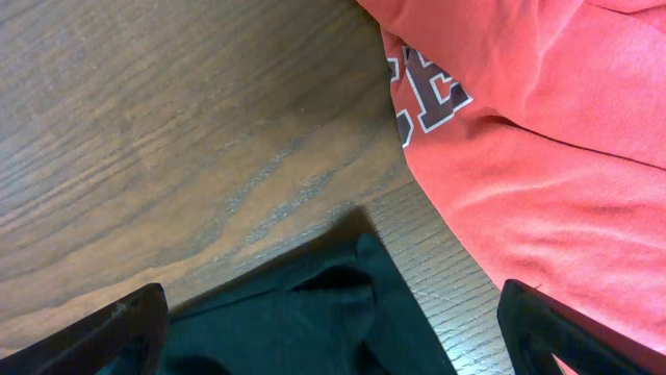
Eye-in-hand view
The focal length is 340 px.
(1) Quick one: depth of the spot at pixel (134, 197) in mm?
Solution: 201
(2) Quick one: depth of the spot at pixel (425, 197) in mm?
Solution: 178
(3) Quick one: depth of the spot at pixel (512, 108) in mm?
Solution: 160
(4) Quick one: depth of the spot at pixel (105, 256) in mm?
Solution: 206
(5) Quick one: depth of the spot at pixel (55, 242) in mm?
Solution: 211
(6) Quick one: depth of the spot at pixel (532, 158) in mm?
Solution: 164
